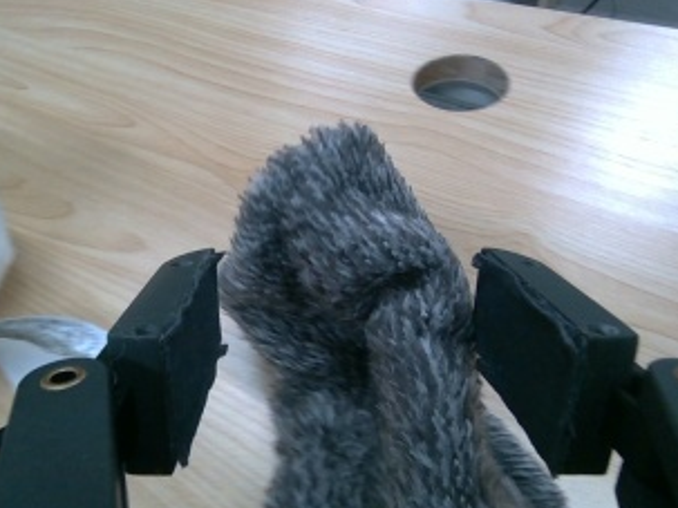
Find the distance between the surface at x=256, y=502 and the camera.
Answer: Approximately 149 mm.
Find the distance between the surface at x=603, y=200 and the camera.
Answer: Approximately 209 mm.
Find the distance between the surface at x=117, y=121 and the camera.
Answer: Approximately 270 mm.
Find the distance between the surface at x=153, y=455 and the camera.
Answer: Approximately 71 mm.
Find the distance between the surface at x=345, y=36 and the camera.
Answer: Approximately 299 mm.
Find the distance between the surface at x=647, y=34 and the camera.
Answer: Approximately 272 mm.
